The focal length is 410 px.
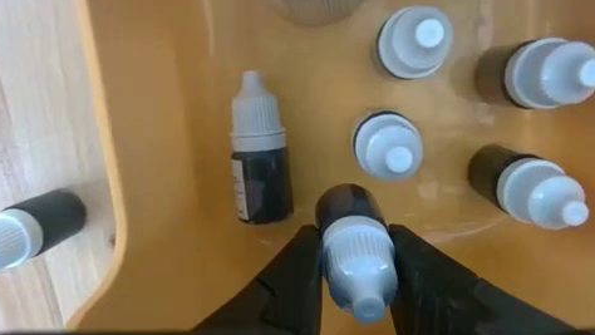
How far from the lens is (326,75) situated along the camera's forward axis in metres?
0.14

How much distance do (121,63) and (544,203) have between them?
0.11 m

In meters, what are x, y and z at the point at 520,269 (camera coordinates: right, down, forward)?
(0.068, 0.031, 0.120)

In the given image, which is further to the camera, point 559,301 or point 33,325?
point 33,325

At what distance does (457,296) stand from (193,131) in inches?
3.89

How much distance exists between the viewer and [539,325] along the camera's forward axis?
2.24 inches

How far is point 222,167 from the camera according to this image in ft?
0.47

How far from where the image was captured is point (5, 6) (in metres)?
0.15

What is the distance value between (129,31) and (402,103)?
85mm

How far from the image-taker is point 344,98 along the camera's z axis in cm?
13.8

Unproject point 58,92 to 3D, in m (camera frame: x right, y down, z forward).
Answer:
(-0.087, -0.027, 0.153)

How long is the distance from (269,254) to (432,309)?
0.08 metres

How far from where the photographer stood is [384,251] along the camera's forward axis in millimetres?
87

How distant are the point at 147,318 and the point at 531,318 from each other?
83mm

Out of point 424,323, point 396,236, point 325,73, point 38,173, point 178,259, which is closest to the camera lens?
point 424,323

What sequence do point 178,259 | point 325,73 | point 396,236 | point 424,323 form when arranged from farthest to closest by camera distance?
1. point 325,73
2. point 178,259
3. point 396,236
4. point 424,323

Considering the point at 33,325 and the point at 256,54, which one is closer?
the point at 256,54

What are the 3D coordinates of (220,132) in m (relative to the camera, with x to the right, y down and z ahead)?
(-0.026, -0.012, 0.142)

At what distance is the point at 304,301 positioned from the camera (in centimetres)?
6.9

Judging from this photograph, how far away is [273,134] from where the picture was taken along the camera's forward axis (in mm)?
129

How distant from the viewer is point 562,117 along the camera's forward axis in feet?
0.41

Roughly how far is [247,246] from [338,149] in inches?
1.82
